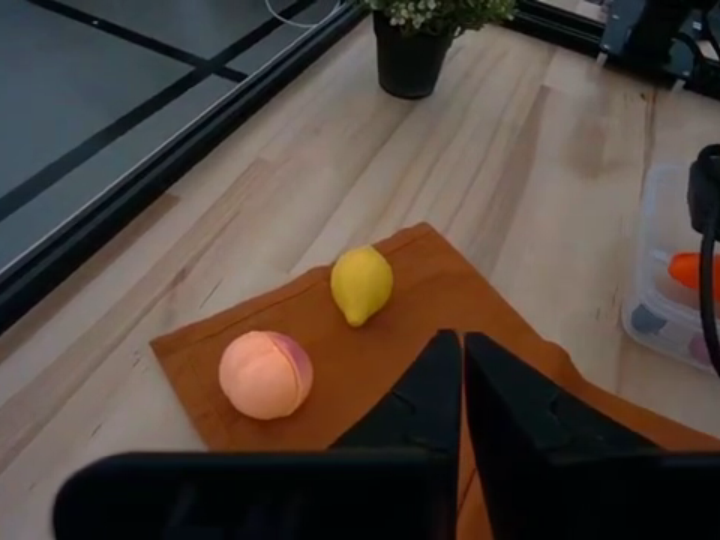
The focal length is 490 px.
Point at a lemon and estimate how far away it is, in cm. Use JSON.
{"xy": [360, 282], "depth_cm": 33.0}
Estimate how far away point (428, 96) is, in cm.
54.9
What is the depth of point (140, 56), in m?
2.011
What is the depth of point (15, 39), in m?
1.941
